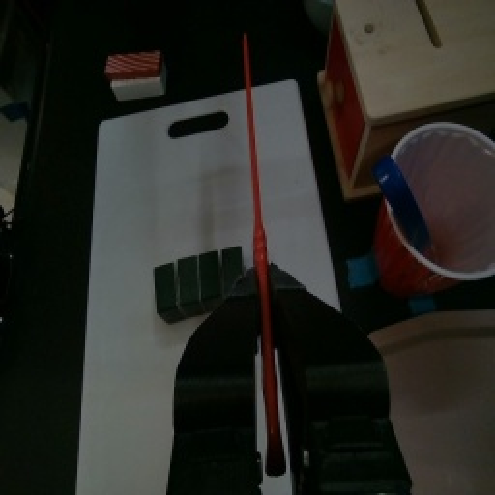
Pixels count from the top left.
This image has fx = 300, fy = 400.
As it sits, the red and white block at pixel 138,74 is 3.7cm tall.
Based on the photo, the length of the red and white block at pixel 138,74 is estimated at 7.7cm.
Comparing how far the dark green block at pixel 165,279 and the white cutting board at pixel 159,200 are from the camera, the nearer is the dark green block.
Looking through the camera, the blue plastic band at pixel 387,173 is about 18.1cm away.
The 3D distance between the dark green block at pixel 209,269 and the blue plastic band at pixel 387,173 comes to 17.5cm.
